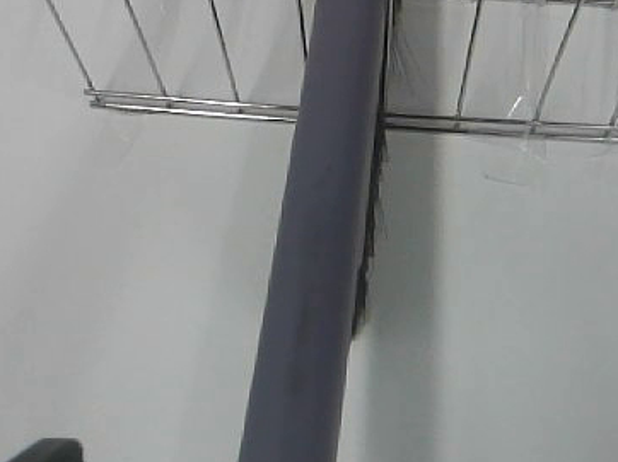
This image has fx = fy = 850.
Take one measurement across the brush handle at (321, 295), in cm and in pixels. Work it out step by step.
Real size: about 2.7 cm
Edges: (269, 289), (354, 300)
Apparent size = sqrt((354 - 269)^2 + (300 - 289)^2) = 86 px
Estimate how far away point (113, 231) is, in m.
0.415
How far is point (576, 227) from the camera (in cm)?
40.9
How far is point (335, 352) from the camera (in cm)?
25.7
